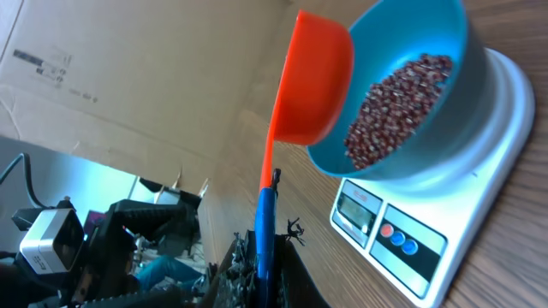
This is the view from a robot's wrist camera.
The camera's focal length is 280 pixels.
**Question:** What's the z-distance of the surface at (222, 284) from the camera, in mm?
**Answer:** The depth is 63 millimeters.

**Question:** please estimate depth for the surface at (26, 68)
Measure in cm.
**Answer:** About 75.7 centimeters from the camera.

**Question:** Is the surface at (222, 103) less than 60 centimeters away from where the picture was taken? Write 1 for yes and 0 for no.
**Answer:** 0

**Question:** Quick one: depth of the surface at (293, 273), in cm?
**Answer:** Roughly 6.9 centimeters.

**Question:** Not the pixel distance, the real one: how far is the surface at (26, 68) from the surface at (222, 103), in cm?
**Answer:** ~55.2 centimeters

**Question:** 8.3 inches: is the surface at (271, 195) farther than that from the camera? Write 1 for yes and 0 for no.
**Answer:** 0

